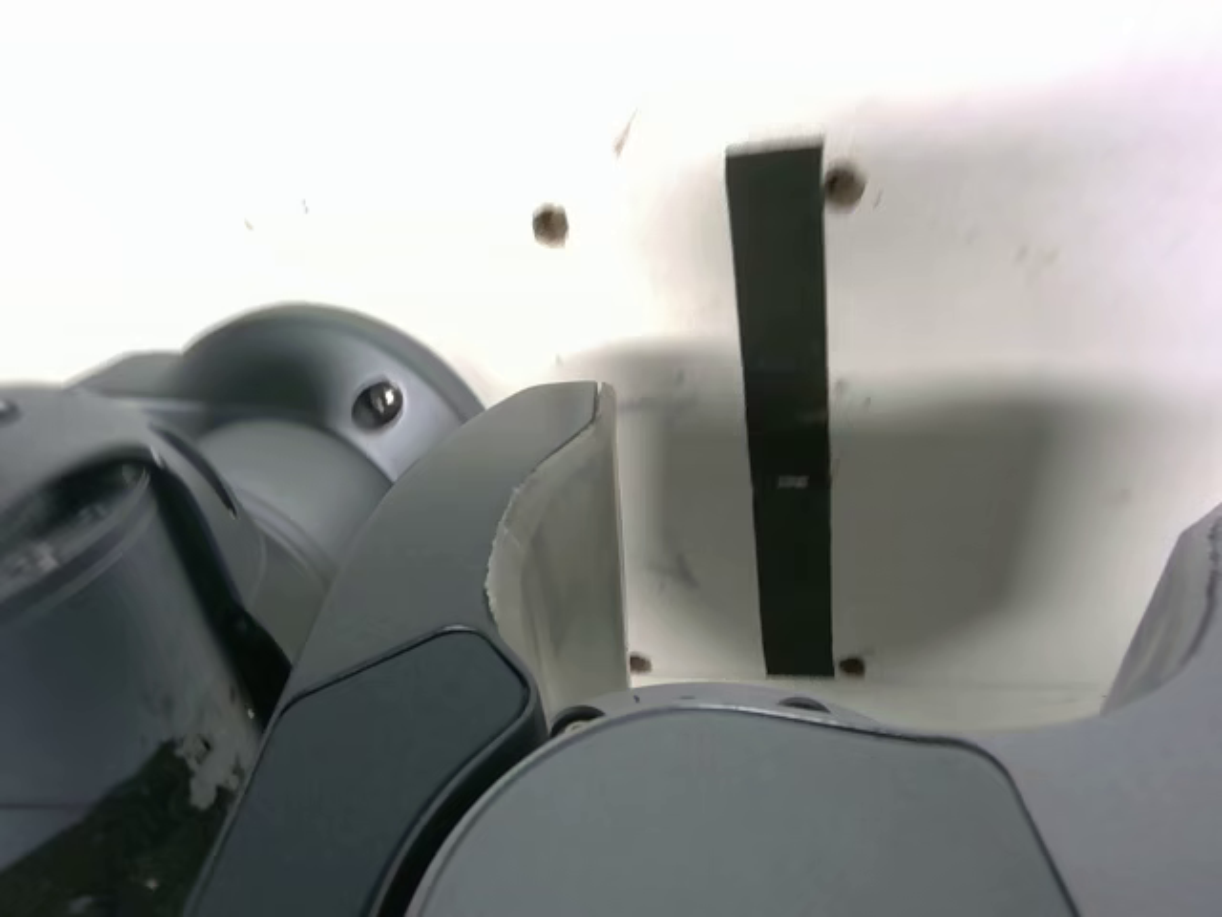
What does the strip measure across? 2.0cm
